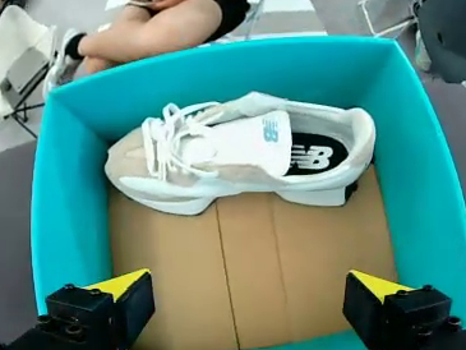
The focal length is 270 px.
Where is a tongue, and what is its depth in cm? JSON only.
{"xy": [258, 141], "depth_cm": 23.4}
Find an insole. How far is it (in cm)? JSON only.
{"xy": [317, 153], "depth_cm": 28.8}
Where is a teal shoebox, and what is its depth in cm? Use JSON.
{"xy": [346, 73], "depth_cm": 27.8}
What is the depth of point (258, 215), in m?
0.313
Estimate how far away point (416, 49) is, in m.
1.327
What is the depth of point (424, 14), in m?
0.797
